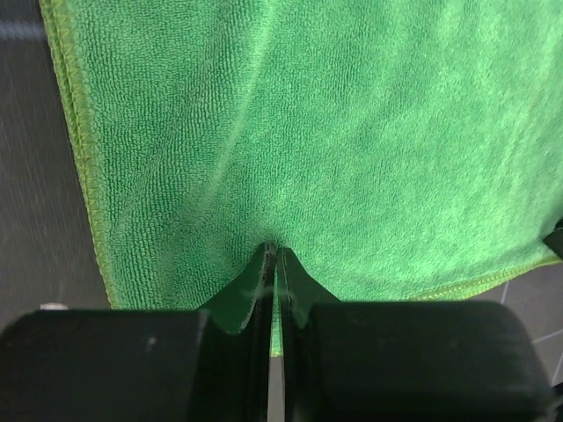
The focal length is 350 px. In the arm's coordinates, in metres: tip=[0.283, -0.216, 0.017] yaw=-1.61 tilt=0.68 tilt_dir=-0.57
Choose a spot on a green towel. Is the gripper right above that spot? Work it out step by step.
Green towel: at (380, 138)
Spot straight below the gripper: (273, 253)
Gap right in the image ~ 0.049 m
Gap up in the image ~ 0.048 m
Image right, in the arm's axes = (cos(yaw), sin(yaw)) = (cos(-1.61), sin(-1.61)) = (-0.039, -0.999)
Image up, in the arm's axes = (-sin(yaw), cos(yaw)) = (0.999, -0.039)
Move = gap right * image right + gap up * image up = 0.049 * (-0.039, -0.999) + 0.048 * (0.999, -0.039) = (0.046, -0.051) m
Target = tip + move = (0.283, -0.216) + (0.046, -0.051) = (0.329, -0.267) m
Length of the move = sqrt(0.046**2 + (-0.051)**2) = 0.069 m
Lined up (within 0.02 m)? 0.069 >= 0.02, so no
